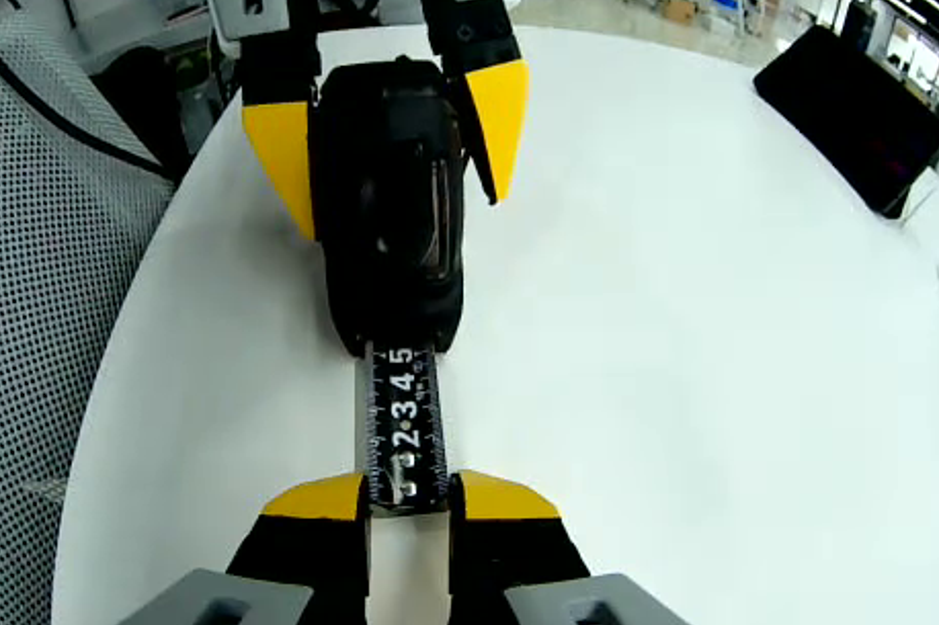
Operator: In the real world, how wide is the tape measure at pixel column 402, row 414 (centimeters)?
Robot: 2 cm
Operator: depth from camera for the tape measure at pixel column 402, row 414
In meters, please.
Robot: 0.13 m
